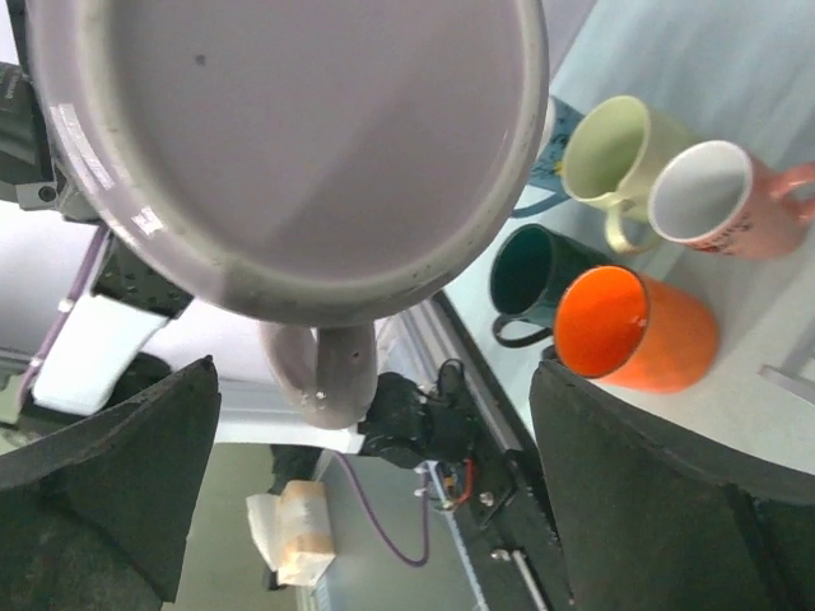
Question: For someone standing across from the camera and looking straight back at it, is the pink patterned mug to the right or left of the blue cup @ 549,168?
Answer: left

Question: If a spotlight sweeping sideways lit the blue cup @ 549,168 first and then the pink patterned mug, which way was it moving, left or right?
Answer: right

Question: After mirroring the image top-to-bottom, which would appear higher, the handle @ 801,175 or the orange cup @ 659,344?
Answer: the orange cup

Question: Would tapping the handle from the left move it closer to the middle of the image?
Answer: no

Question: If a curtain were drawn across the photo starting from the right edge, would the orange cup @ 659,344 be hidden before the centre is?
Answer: yes

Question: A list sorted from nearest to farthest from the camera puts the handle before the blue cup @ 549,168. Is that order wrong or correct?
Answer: correct

